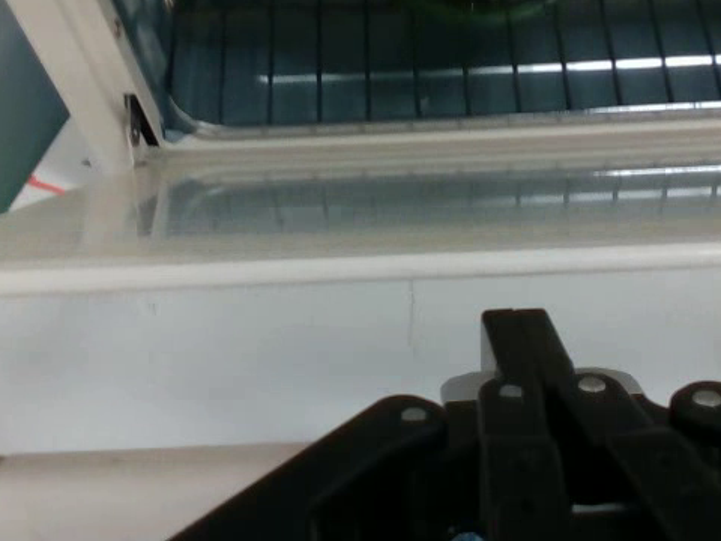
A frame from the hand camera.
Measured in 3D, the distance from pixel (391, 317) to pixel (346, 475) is 28.7 cm.
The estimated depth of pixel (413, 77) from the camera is 38.6 cm.
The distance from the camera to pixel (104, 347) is 42.1 cm.
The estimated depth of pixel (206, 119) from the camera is 38.7 cm.
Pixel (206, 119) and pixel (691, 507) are 31.3 cm apart.
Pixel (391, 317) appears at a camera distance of 41.2 cm.
